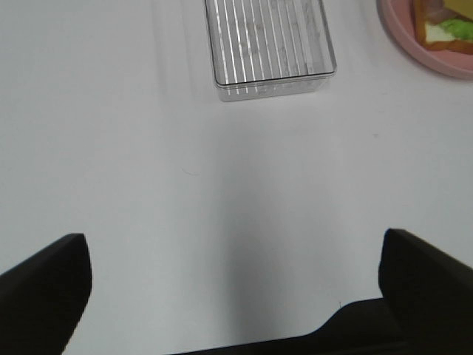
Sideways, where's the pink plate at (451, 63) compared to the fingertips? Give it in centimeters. 26.4 cm right
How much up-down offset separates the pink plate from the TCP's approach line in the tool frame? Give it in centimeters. 2.5 cm up
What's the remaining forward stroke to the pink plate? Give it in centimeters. 35.0 cm
